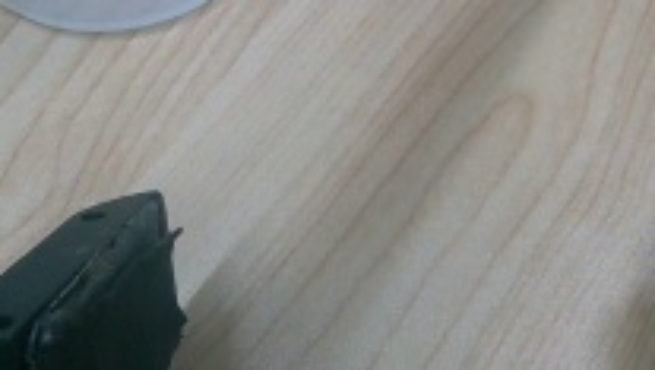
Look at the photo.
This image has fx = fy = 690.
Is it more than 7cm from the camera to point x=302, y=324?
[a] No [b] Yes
[b]
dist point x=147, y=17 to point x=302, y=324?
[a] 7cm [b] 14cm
[a]
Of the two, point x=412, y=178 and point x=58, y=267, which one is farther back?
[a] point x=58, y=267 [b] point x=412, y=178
[b]
